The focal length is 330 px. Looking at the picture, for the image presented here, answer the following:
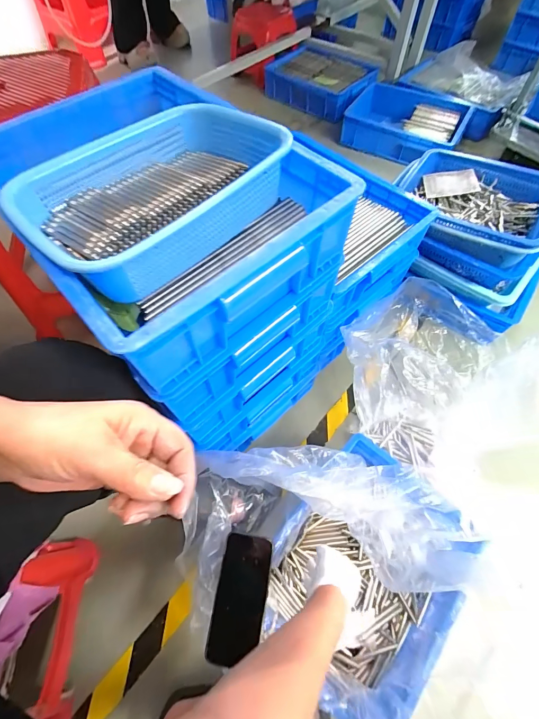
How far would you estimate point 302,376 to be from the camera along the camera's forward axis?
2.254ft

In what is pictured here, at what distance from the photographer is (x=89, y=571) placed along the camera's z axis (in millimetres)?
595

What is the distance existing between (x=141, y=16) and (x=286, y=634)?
255.5 centimetres

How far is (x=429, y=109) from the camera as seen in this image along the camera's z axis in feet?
4.068

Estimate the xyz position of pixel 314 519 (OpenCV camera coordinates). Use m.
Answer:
(0.083, 0.298, 0.629)

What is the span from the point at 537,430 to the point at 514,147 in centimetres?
95.4

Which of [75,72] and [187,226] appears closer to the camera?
[187,226]

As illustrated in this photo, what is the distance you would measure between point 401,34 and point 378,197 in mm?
1252

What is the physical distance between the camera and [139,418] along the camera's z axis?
22.5cm

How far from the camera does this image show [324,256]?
0.407 m

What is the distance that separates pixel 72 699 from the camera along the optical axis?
53.2cm

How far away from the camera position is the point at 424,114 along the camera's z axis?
4.089ft

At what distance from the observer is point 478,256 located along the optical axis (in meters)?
0.684

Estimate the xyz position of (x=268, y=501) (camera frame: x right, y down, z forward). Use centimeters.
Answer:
(-0.3, 26.2, 62.1)

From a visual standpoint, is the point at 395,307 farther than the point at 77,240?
Yes

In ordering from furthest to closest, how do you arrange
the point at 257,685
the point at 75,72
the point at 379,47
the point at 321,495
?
the point at 379,47, the point at 75,72, the point at 321,495, the point at 257,685

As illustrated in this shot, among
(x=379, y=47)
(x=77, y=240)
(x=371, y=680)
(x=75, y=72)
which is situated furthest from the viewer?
(x=379, y=47)

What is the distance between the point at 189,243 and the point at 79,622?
65.6cm

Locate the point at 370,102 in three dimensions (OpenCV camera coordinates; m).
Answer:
(0.408, -1.045, 1.317)

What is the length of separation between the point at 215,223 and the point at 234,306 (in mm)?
87

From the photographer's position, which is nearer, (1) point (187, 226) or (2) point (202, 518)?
(1) point (187, 226)

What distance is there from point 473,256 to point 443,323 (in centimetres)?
18.1

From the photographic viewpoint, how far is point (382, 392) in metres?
0.731
